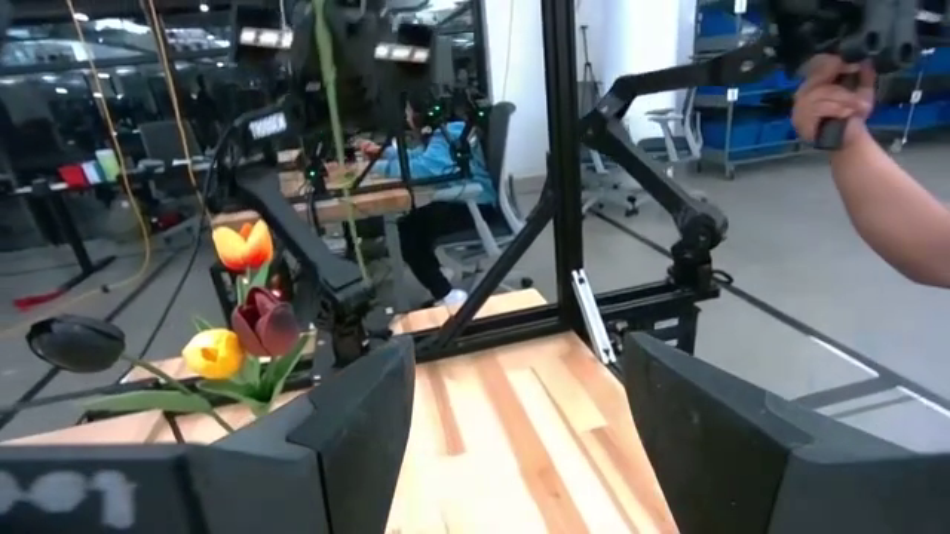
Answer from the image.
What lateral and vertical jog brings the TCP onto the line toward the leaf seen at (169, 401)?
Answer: 0.237 m left, 0.153 m down
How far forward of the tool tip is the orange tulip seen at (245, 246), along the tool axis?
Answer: 0.316 m
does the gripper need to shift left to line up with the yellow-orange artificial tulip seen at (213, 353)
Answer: yes
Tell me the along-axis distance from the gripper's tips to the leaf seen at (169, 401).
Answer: 0.198 m
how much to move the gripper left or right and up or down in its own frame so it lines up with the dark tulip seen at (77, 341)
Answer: 0.249 m left, 0.080 m down
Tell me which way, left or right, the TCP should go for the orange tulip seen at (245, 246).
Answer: left
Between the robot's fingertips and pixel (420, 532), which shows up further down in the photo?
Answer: pixel (420, 532)
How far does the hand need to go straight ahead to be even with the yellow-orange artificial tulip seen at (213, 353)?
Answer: 0.153 m
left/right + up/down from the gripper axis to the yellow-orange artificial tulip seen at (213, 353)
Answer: 0.168 m left, 0.088 m down
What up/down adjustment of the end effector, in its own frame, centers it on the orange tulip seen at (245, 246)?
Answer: 0.071 m down
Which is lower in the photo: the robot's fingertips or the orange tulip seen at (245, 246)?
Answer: the robot's fingertips
